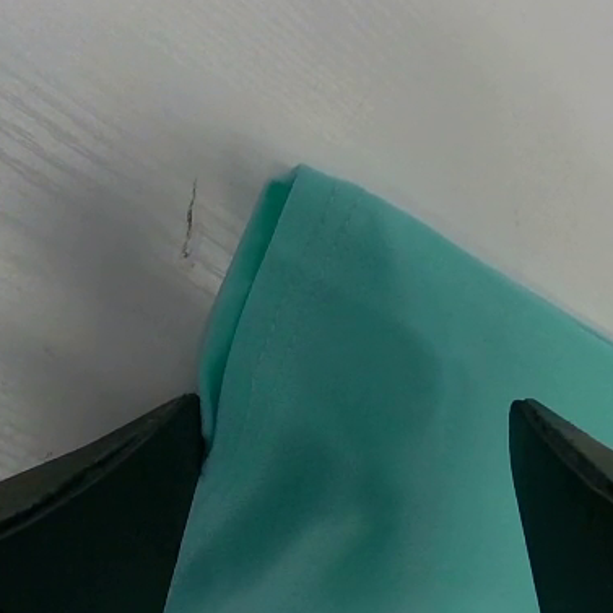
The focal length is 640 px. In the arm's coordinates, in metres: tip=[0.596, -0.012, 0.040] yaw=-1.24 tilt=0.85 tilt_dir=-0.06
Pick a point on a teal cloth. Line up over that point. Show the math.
Teal cloth: pixel (352, 581)
Spot straight below the gripper: (334, 395)
Offset right in the picture ≈ 0.005 m
Offset up in the picture ≈ -0.053 m
Picture right, in the arm's axes = (cos(yaw), sin(yaw)) = (cos(-1.24), sin(-1.24)) = (0.325, -0.946)
Picture up, in the arm's axes = (-sin(yaw), cos(yaw)) = (0.946, 0.325)
Move = offset right · picture right + offset up · picture up = 0.005 · (0.325, -0.946) + (-0.053) · (0.946, 0.325) = (-0.049, -0.022) m
Goal = tip + move = (0.596, -0.012) + (-0.049, -0.022) = (0.547, -0.034) m
Length of the move = √((-0.049)² + (-0.022)²) = 0.054 m
Lined up to begin with (within 0.02 m)? 0.054 ≥ 0.02, so no
